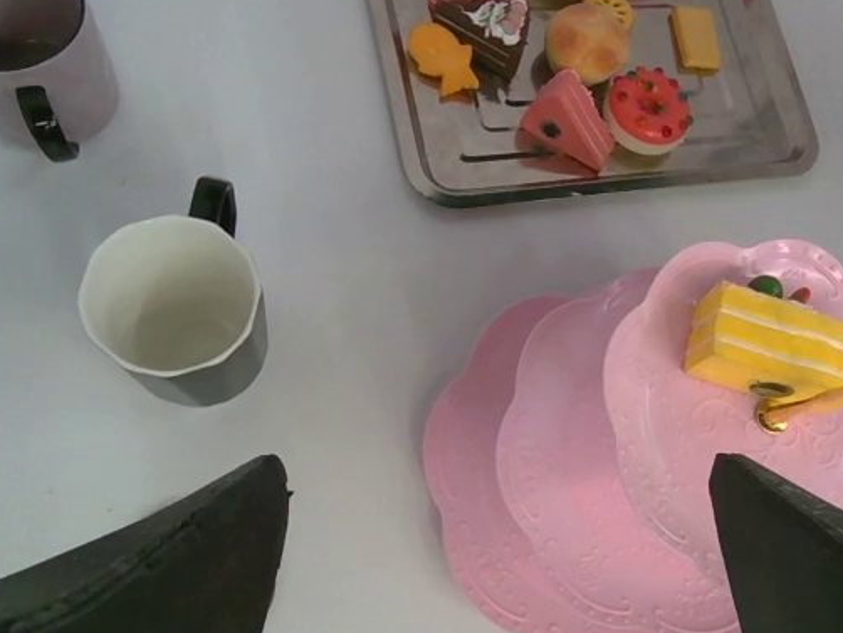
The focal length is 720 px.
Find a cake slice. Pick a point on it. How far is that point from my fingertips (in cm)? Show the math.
Where the fingertips would meet: at (500, 470), depth ≈ 14.9 cm
Cake slice: at (565, 125), depth ≈ 53.1 cm
Forward = object depth − fingertip depth = 53.1 − 14.9 = 38.2 cm
Right of the fingertips ≈ 4.4 cm
Down from the fingertips ≈ -20.9 cm
Total distance = √(forward² + right² + down²) = √(38.2² + 4.4² + (-20.9)²) = 43.8 cm
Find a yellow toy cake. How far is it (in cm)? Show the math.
Position in the image: (778, 351)
Edges: (767, 397), (787, 301)
Span in the image = √((787 − 767)² + (397 − 301)²) = 98 px
Actual span ≈ 3.9 cm
Depth = focal length × actual span ÷ span in the image = 720 × 3.9 ÷ 98 = 28.7 cm
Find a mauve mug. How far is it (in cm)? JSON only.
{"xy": [7, 29], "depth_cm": 44.8}
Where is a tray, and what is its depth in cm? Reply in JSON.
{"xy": [471, 170], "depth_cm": 53.4}
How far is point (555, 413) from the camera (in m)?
0.38
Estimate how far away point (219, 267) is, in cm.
38.9
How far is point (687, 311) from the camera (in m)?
0.30
